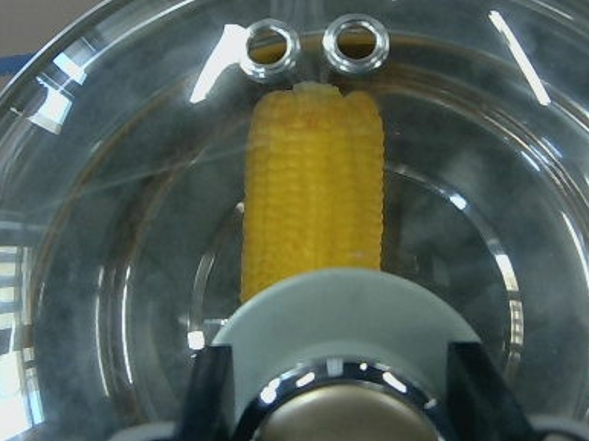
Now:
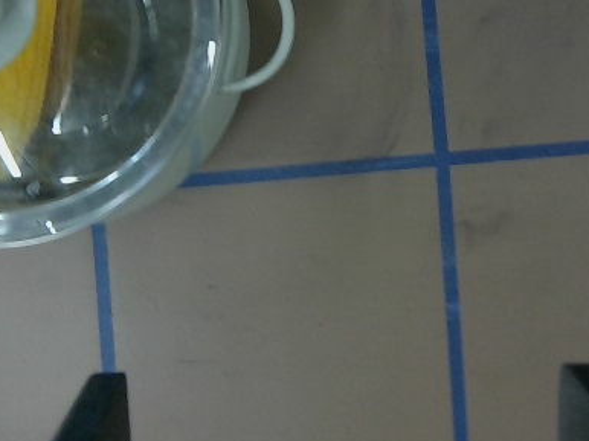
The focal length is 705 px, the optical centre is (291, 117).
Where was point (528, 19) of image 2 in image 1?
out of view
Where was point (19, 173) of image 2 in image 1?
out of view
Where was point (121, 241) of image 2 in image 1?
out of view
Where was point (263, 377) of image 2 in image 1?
out of view
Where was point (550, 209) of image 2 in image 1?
out of view
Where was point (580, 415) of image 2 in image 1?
on the gripper
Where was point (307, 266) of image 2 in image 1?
out of view
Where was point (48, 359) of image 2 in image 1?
out of view
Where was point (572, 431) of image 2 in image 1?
on the gripper
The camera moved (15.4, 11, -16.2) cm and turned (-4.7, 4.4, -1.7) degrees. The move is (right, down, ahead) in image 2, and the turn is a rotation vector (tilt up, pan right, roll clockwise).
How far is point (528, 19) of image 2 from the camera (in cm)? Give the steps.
Match in image 1: out of view, so can't triangulate
Depth by eye ~ 48.9 cm
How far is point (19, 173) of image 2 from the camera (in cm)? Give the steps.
Match in image 1: out of view, so can't triangulate
Depth by eye ~ 43.2 cm
